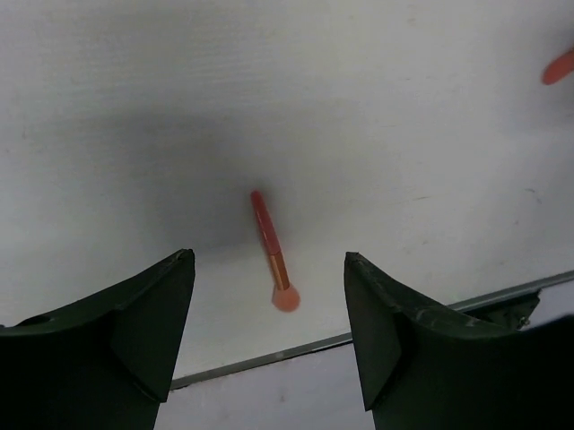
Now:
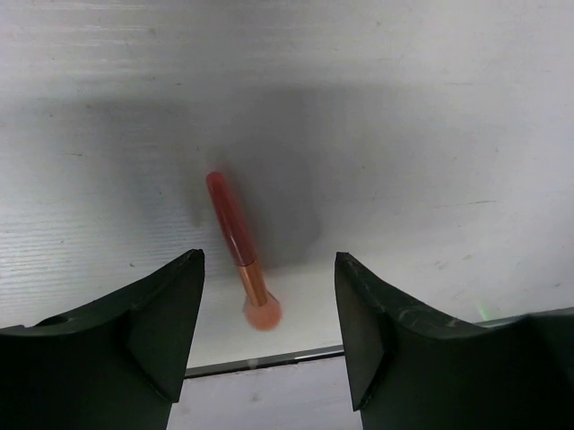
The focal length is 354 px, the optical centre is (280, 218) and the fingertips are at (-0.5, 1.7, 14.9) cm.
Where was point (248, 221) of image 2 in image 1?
[274, 221]
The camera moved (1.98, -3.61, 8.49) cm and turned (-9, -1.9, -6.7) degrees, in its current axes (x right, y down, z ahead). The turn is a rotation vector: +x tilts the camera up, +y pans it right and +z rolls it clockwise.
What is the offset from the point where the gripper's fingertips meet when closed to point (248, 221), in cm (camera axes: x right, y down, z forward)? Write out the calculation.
Same point in image 1: (274, 221)
Lens distortion: small
With the camera's turn undone = (274, 221) rotated by (9, 1.9, 6.7) degrees = (289, 165)
Disparity in y = 165 − 221 = -56 px
Pixels from centre = 165 − 218 = -53 px
Depth = (focal length × move down − pixels from centre × move ahead) ÷ disparity = (354 × (-3.61) − (-53) × 8.49) ÷ (-56) = (-1277.94 − (-449.97)) ÷ (-56) = -827.97 ÷ (-56) = 14.8 cm
Right of the camera = (x − centre x) × depth ÷ focal length = (248 − 280) × 14.8 ÷ 354 = -1.3 cm
Down from the camera = (y − centre y) × depth ÷ focal length = (221 − 218) × 14.8 ÷ 354 = 0.1 cm
Offset = (right, down, depth) − fingertips = (-1.3, 0.1, 14.8) − (-0.5, 1.7, 14.9) = (-0.8, -1.6, -0.1) cm
Would the fingertips close on that exact spot? maybe
